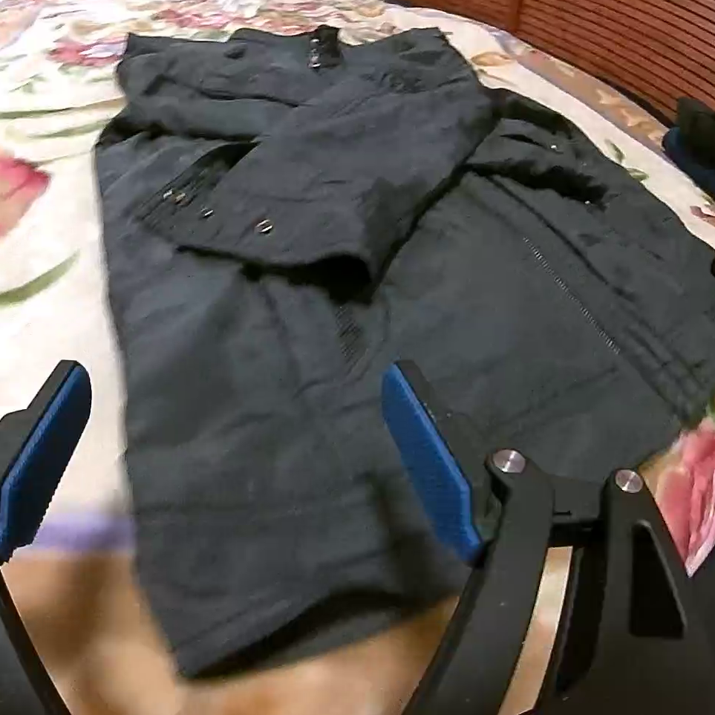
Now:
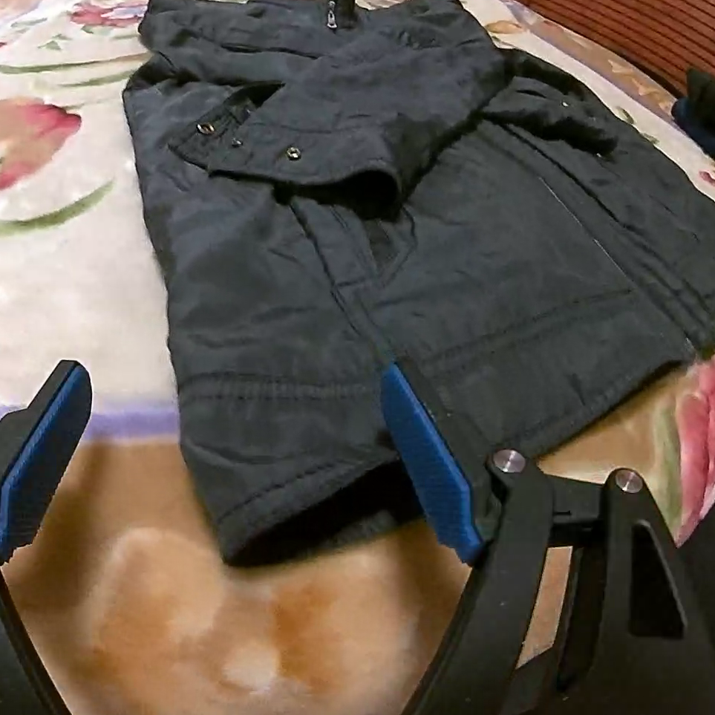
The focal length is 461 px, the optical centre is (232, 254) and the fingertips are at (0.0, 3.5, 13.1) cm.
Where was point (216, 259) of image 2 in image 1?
[176, 356]
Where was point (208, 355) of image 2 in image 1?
[159, 480]
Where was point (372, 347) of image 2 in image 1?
[334, 459]
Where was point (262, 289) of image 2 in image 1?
[223, 392]
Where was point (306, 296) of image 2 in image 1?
[269, 400]
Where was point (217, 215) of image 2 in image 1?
[180, 302]
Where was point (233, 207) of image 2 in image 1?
[198, 291]
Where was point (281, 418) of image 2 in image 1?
[233, 550]
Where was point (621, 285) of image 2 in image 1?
[605, 364]
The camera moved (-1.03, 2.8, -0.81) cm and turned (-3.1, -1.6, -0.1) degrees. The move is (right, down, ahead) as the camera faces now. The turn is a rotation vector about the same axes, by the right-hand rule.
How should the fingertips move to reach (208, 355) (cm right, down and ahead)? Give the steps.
In image 1: (159, 480)
Lens distortion: too large to triangulate
Depth by eye ≈ 13.7 cm
Right of the camera = (x - centre x) * depth / focal length = (208 - 232) * 13.7 / 461 = -0.7 cm
Down from the camera = (y - centre y) * depth / focal length = (355 - 254) * 13.7 / 461 = 3.0 cm
Offset = (right, down, depth) - fingertips = (-0.7, 3.0, 13.7) - (0.0, 3.5, 13.1) = (-0.7, -0.5, 0.6) cm
If I closed now, would that point be between the fingertips? maybe
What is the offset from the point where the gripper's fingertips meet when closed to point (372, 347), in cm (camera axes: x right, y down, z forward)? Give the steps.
In image 1: (334, 459)
Lens distortion: too large to triangulate
Depth by eye ≈ 14.7 cm
Right of the camera ≈ 4.7 cm
Down from the camera ≈ 3.1 cm
Offset = (right, down, depth) - fingertips = (4.7, 3.1, 14.7) - (0.0, 3.5, 13.1) = (4.7, -0.4, 1.6) cm
If I closed now, would that point be between the fingertips? no
